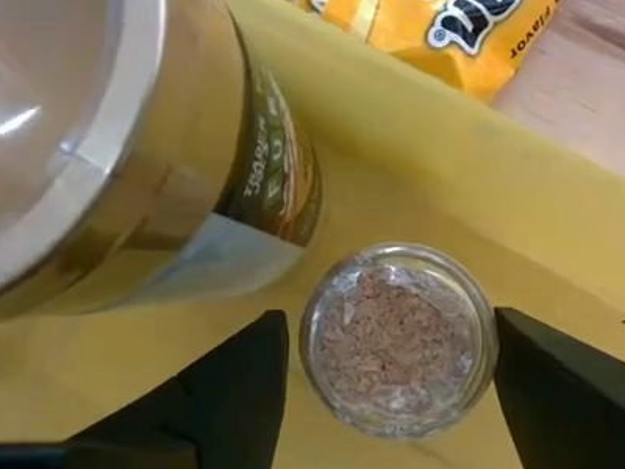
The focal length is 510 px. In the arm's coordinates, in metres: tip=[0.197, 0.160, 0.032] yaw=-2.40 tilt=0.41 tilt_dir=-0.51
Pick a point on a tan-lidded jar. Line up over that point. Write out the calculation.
Tan-lidded jar: pixel (397, 333)
Going straight down, the gripper lands at: (401, 338)
Gap right in the image ~ 0.000 m
Gap up in the image ~ 0.003 m
Image right, in the arm's axes = (cos(yaw), sin(yaw)) = (cos(-2.40), sin(-2.40)) = (-0.737, -0.675)
Image up, in the arm's axes = (-sin(yaw), cos(yaw)) = (0.675, -0.737)
Move = gap right * image right + gap up * image up = 0.000 * (-0.737, -0.675) + 0.003 * (0.675, -0.737) = (0.002, -0.002) m
Target = tip + move = (0.197, 0.160) + (0.002, -0.002) = (0.199, 0.158) m
Length of the move = sqrt(0.002**2 + (-0.002)**2) = 0.003 m
Lined up before the move (within 0.02 m)? 0.003 < 0.02, so yes
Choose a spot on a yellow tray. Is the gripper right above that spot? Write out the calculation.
Yellow tray: pixel (585, 254)
Going straight down, the gripper lands at: (401, 338)
Gap right in the image ~ 0.052 m
Gap up in the image ~ 0.019 m
Image right, in the arm's axes = (cos(yaw), sin(yaw)) = (cos(-2.40), sin(-2.40)) = (-0.737, -0.675)
Image up, in the arm's axes = (-sin(yaw), cos(yaw)) = (0.675, -0.737)
Move = gap right * image right + gap up * image up = 0.052 * (-0.737, -0.675) + 0.019 * (0.675, -0.737) = (-0.025, -0.049) m
Target = tip + move = (0.197, 0.160) + (-0.025, -0.049) = (0.172, 0.111) m
Length of the move = sqrt((-0.025)**2 + (-0.049)**2) = 0.055 m
Lined up (within 0.02 m)? 0.055 >= 0.02, so no
